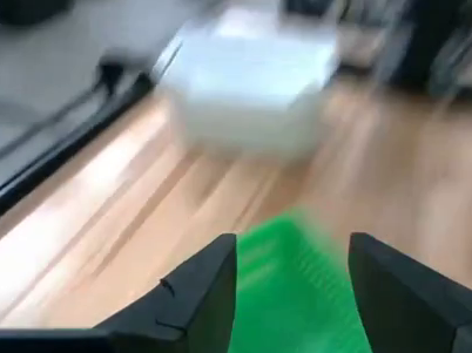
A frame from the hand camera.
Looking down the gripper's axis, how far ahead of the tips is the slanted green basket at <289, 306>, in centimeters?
Something like 16.9cm.
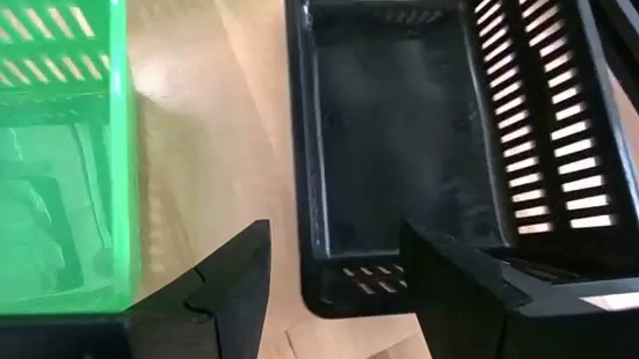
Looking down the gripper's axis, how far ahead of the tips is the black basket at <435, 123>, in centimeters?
Something like 7.1cm.
